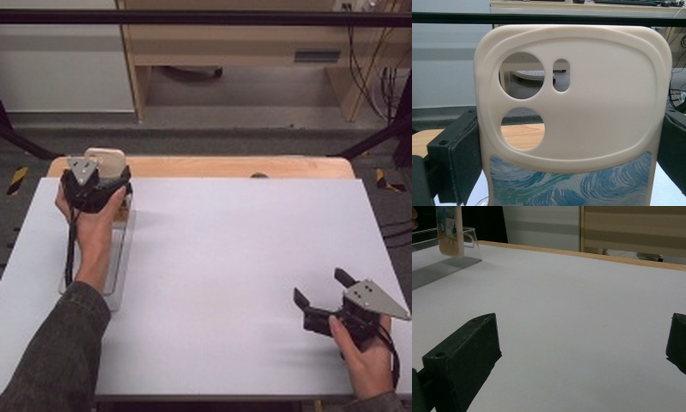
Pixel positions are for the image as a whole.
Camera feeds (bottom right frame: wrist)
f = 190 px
Not the pixel distance, the real one: how far is the phone case at (450,232) from the spot at pixel (570,287)? Taking depth into account, the phone case at (450,232) and the spot at pixel (570,287) are 283 millimeters apart.
The phone case at (450,232) is how far from the camera? The distance between the camera and the phone case at (450,232) comes out to 403 millimeters.
Which is nearer in depth, the spot at pixel (566,365) or the spot at pixel (507,274)? Looking at the spot at pixel (566,365) and the spot at pixel (507,274), what sits nearer the lens is the spot at pixel (566,365).
How far into the scene is the spot at pixel (570,287), counting from the camera? The distance from the camera to the spot at pixel (570,287) is 321 millimeters.
whats closer to the camera the spot at pixel (614,347) or the spot at pixel (493,256) Of the spot at pixel (614,347) and the spot at pixel (493,256), the camera is closer to the spot at pixel (614,347).
